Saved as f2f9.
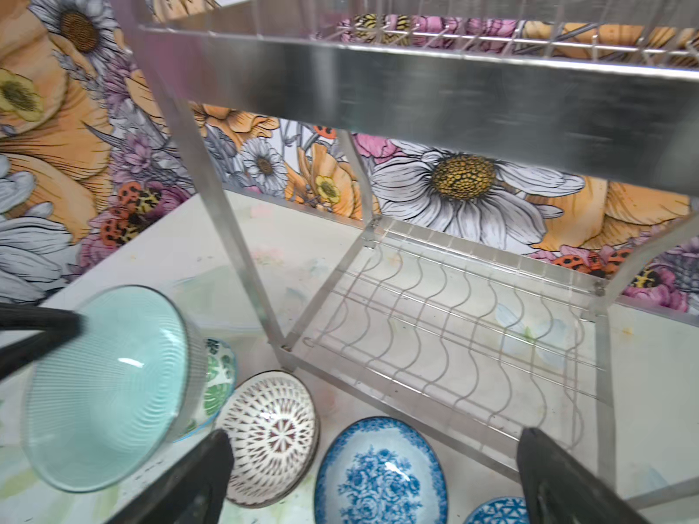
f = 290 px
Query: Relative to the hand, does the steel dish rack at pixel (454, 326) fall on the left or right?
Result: right
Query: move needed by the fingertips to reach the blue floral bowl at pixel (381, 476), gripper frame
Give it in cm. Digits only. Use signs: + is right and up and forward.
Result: (0.9, -22.0, 12.2)
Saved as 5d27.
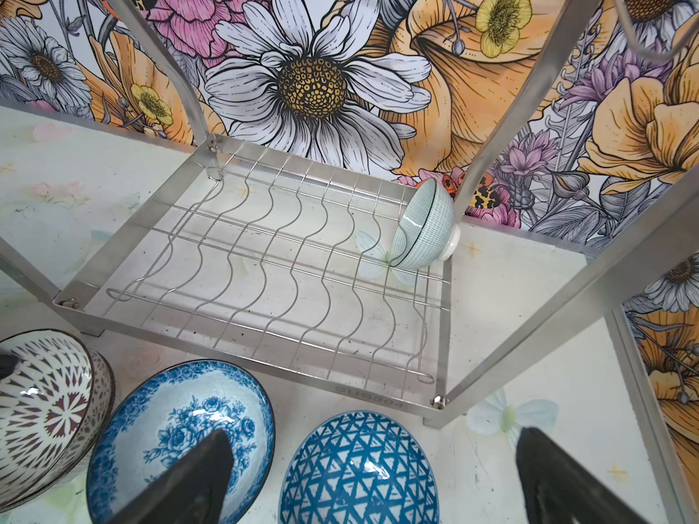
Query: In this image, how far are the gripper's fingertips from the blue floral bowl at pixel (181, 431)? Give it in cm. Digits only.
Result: 23.7
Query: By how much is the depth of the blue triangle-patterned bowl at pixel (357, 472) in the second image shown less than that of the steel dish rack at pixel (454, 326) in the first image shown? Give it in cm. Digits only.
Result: 21.6
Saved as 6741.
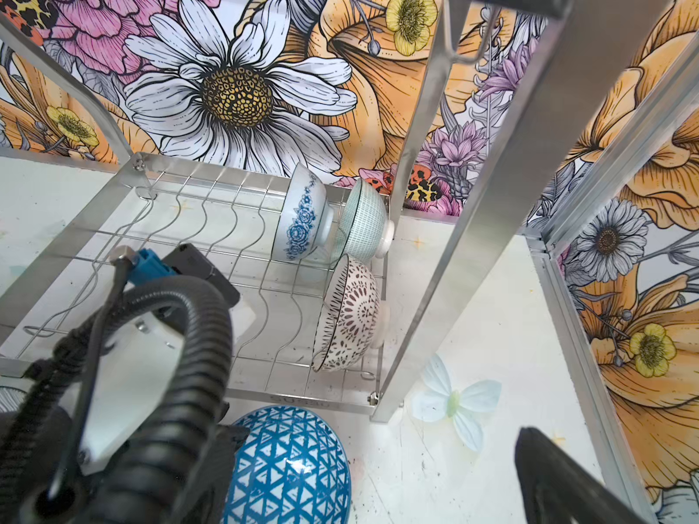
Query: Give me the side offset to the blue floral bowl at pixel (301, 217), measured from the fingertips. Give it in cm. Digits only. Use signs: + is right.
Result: -7.7
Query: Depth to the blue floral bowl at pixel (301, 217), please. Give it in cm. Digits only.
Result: 32.3
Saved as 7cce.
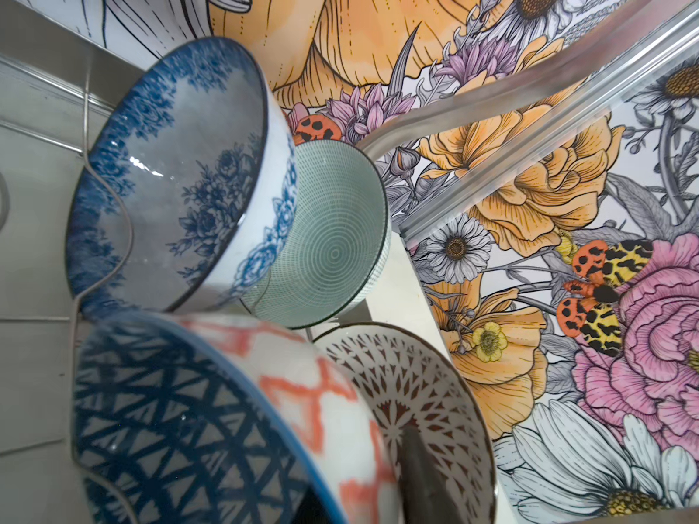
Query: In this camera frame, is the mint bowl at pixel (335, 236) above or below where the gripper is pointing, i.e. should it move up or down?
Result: up
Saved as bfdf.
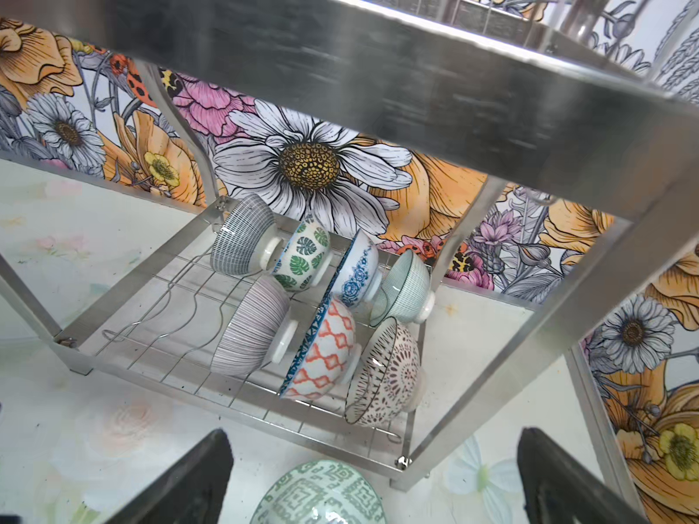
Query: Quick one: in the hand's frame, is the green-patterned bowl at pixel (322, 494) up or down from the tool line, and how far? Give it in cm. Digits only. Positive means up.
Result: -22.3
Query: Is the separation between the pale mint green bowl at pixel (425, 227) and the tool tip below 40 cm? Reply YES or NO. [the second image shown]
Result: YES
